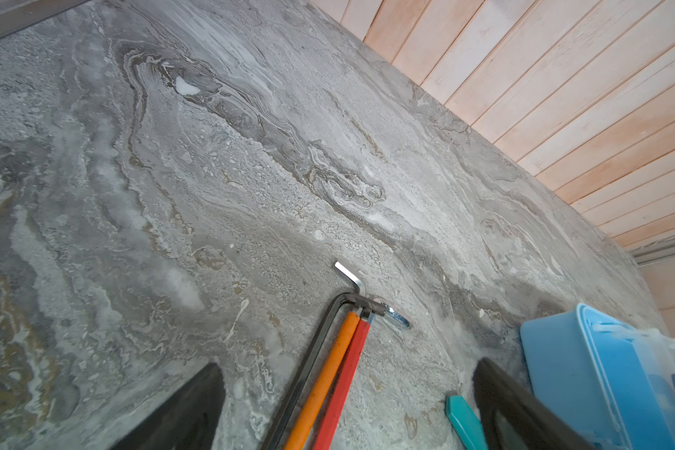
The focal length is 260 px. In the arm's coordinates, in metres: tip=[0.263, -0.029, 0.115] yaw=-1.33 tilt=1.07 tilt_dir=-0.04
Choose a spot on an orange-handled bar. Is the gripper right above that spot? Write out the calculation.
Orange-handled bar: at (307, 415)
Spot straight below the gripper: (273, 385)
Gap right in the picture ≈ 0.023 m
Gap up in the picture ≈ -0.017 m
Picture right, in the arm's axes = (cos(yaw), sin(yaw)) = (cos(-1.33), sin(-1.33)) = (0.238, -0.971)
Picture up, in the arm's axes = (-sin(yaw), cos(yaw)) = (0.971, 0.238)
Move = gap right · picture right + gap up · picture up = 0.023 · (0.238, -0.971) + (-0.017) · (0.971, 0.238) = (-0.011, -0.026) m
Goal = tip + move = (0.263, -0.029) + (-0.011, -0.026) = (0.252, -0.055) m
Distance to move = √((-0.011)² + (-0.026)²) = 0.028 m
Lined up (within 0.02 m)? 0.028 ≥ 0.02, so no
